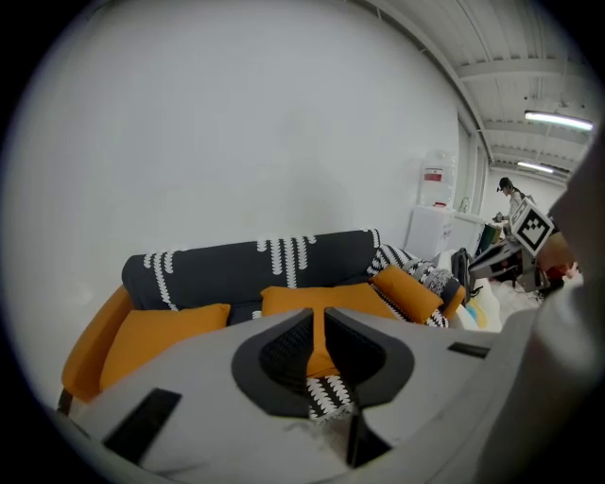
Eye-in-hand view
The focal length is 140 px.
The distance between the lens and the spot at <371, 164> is 76.6 cm.
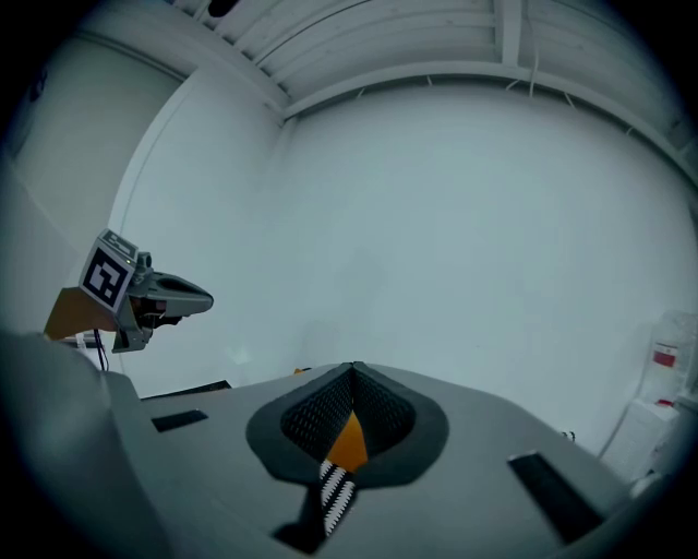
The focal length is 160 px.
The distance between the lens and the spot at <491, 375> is 48.8 cm.
